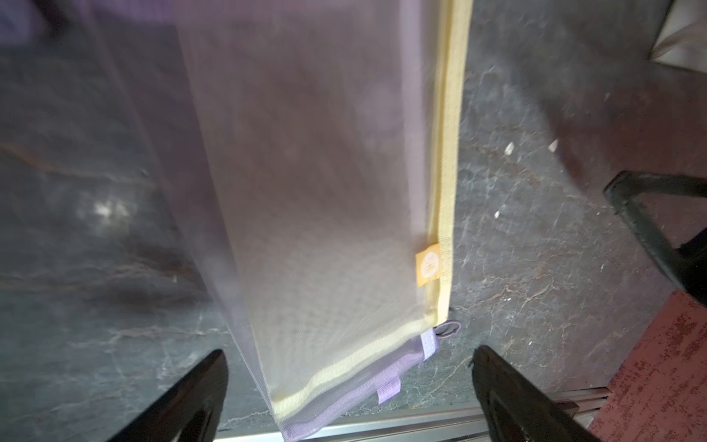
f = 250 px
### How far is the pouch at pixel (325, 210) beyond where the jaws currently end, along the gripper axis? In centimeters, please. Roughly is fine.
Roughly 5 cm.

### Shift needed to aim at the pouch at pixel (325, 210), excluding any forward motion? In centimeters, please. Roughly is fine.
Left 1 cm; up 4 cm.

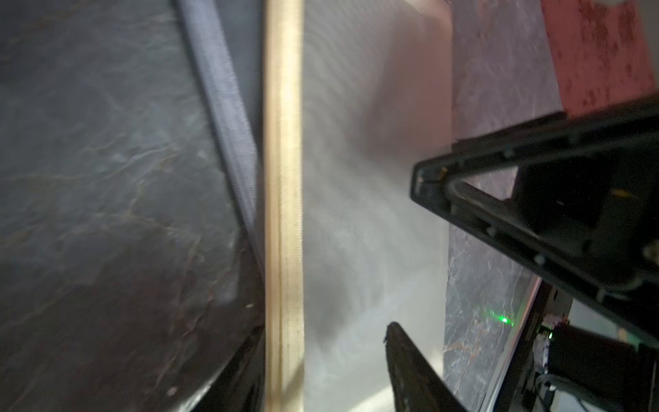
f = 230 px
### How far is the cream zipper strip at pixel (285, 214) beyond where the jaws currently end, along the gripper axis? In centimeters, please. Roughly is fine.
Roughly 2 cm.

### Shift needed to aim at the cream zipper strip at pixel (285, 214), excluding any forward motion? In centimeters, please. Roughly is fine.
Left 2 cm; up 4 cm.

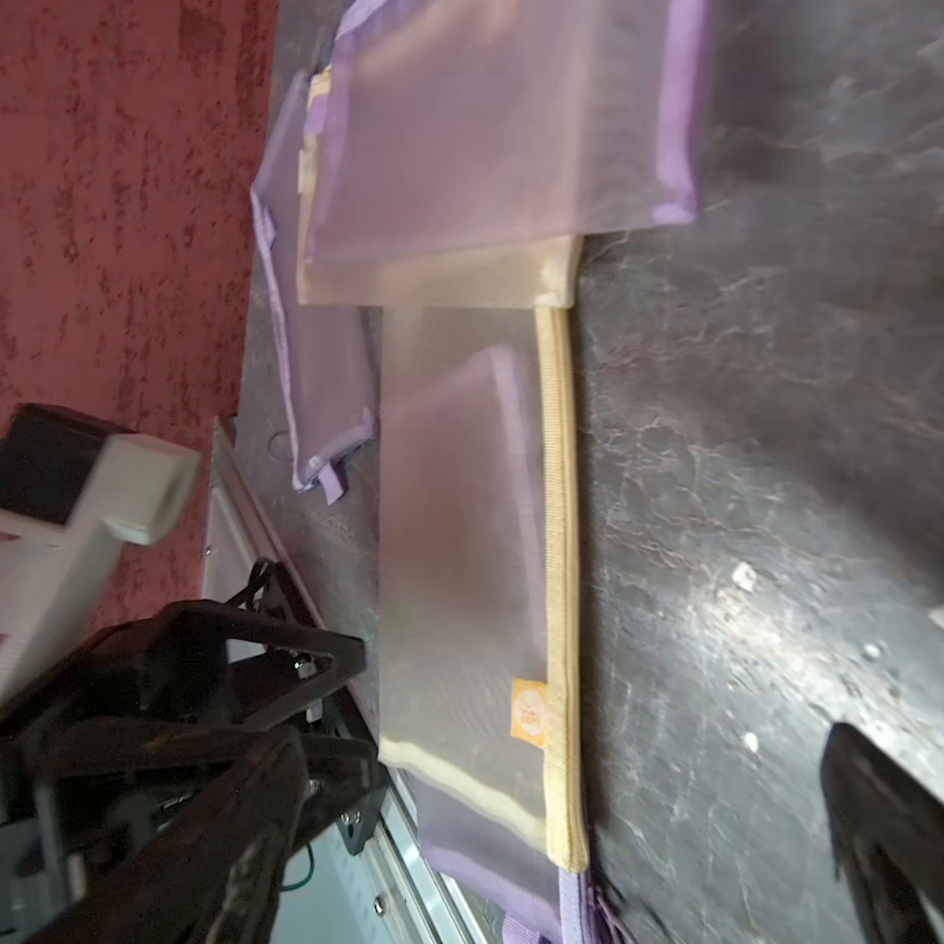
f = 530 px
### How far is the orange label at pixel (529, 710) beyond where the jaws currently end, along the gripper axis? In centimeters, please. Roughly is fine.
Roughly 7 cm.

